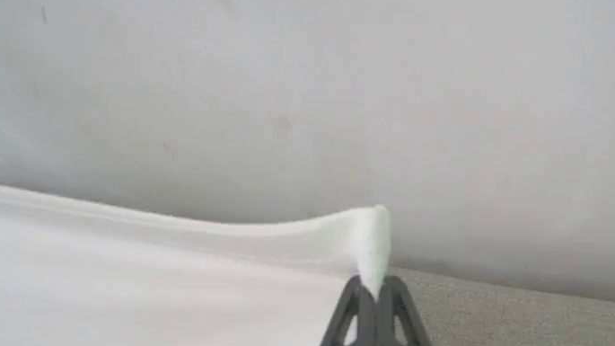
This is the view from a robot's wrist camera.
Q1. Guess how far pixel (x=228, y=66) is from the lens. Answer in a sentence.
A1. Relative to the camera, pixel (x=228, y=66) sits at a depth of 278 millimeters.

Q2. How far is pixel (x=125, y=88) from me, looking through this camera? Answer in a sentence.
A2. In this image, the depth of pixel (x=125, y=88) is roughly 320 millimeters.

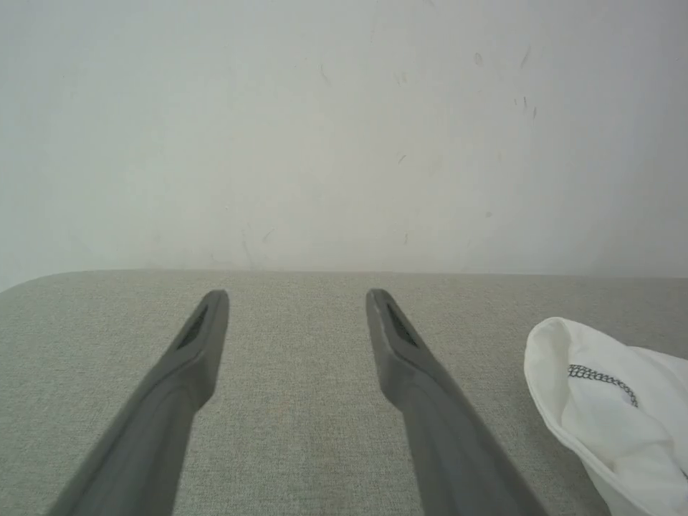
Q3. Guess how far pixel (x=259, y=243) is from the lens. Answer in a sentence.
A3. Relative to the camera, pixel (x=259, y=243) sits at a depth of 573 millimeters.

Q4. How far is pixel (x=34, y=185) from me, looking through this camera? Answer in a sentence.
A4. In this image, the depth of pixel (x=34, y=185) is roughly 486 millimeters.

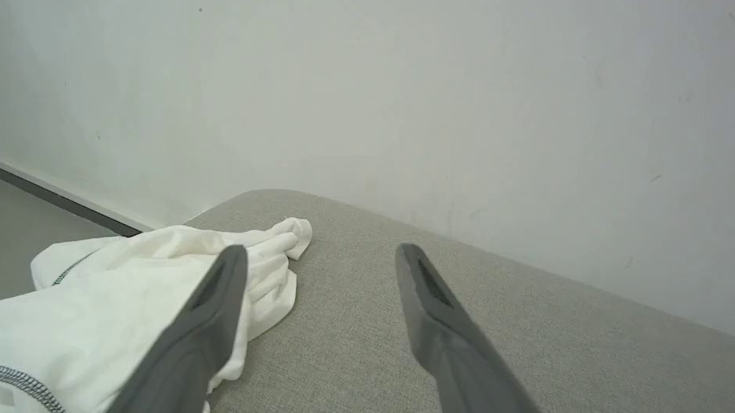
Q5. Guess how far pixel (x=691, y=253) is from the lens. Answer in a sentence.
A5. Relative to the camera, pixel (x=691, y=253) sits at a depth of 555 millimeters.

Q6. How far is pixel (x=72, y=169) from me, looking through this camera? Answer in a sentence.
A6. In this image, the depth of pixel (x=72, y=169) is roughly 999 millimeters.

